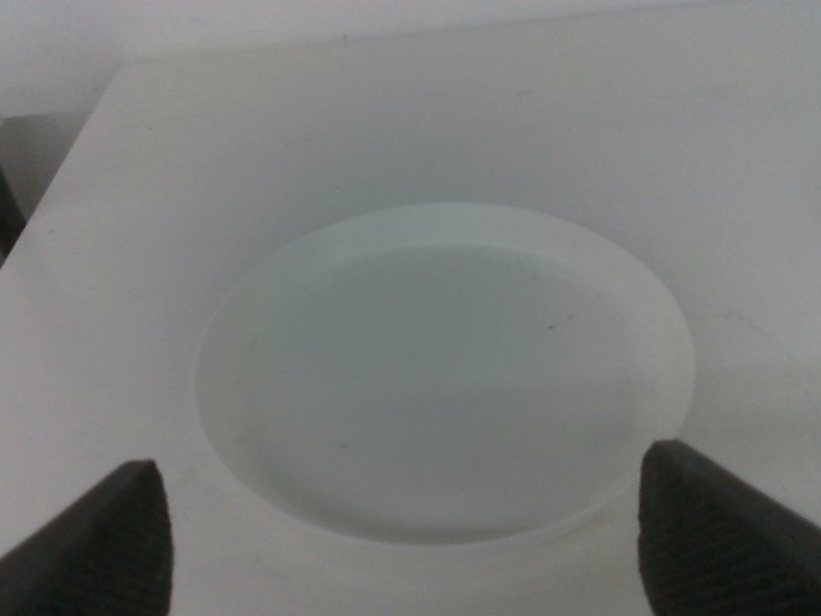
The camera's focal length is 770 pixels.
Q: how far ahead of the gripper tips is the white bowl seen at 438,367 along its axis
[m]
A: 0.178 m in the pointing direction.
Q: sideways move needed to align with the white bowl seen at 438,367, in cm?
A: From here, 1.7 cm to the right.
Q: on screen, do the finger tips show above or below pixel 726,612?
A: In the frame, the finger tips are above pixel 726,612.
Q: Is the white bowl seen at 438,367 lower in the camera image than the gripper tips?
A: No.
